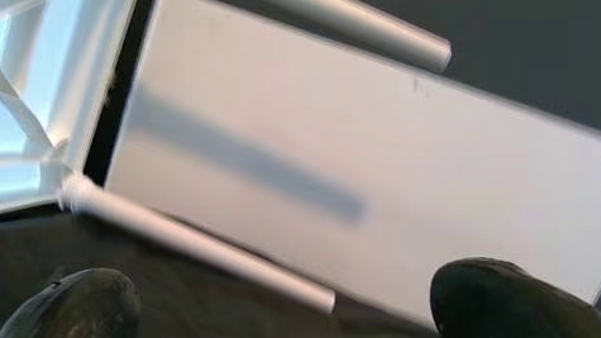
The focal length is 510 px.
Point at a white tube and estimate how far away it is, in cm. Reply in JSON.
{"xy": [82, 196], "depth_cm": 64.2}
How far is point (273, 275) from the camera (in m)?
0.646
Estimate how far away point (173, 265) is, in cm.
60.9
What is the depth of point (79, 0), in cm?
52.3
